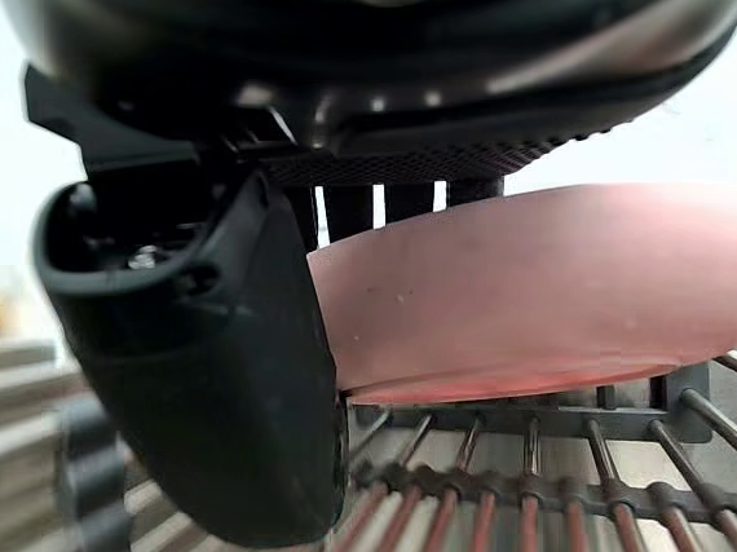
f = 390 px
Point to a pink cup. column 541, row 286
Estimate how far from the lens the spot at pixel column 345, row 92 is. roughly 5.2 centimetres
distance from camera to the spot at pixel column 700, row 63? roughly 5.5 centimetres
